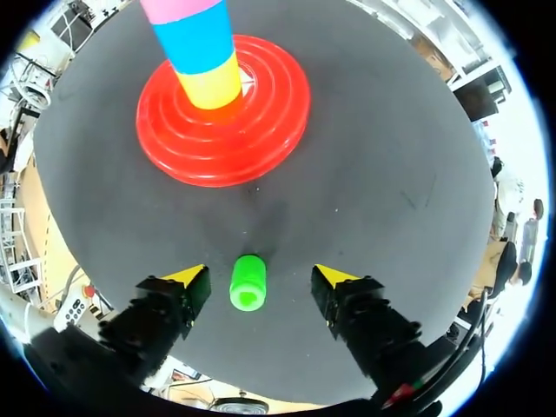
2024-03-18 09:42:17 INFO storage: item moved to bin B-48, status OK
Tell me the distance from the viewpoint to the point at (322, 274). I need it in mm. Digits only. 88
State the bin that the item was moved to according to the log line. The item was moved to bin B-48.
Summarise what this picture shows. A wide-angle view looks past two black gripper fingers with yellow tips at a dark round tabletop holding a small green cylinder and a red round base with a pink, blue and yellow column, with a cluttered room around it.
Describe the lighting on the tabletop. Bright and fairly even
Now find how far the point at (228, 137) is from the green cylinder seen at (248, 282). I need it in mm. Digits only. 105
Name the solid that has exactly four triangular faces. A tetrahedron
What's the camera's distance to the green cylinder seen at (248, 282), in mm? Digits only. 106
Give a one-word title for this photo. Robotics
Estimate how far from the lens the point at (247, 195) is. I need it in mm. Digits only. 153
